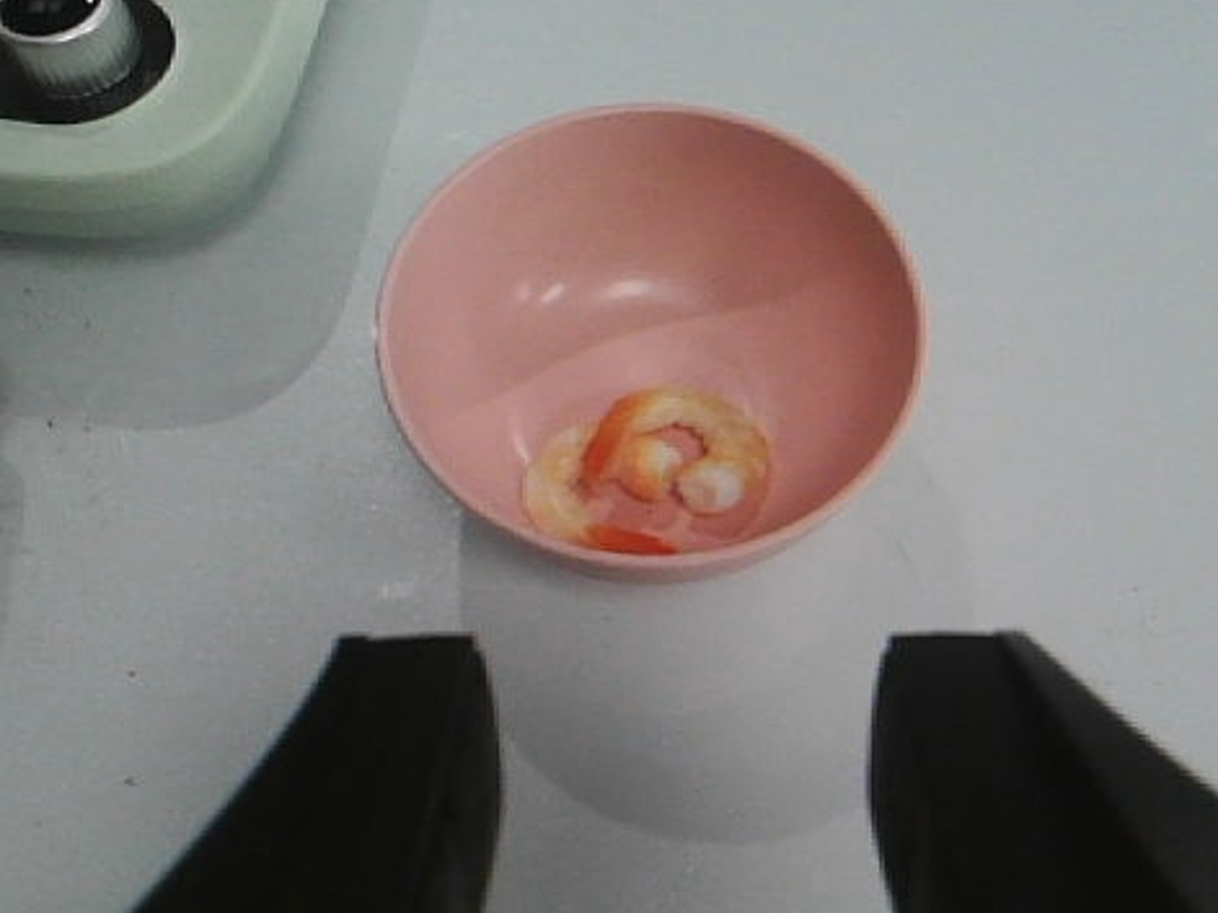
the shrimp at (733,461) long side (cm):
4.7
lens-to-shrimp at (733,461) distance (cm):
33.4
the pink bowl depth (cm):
36.0
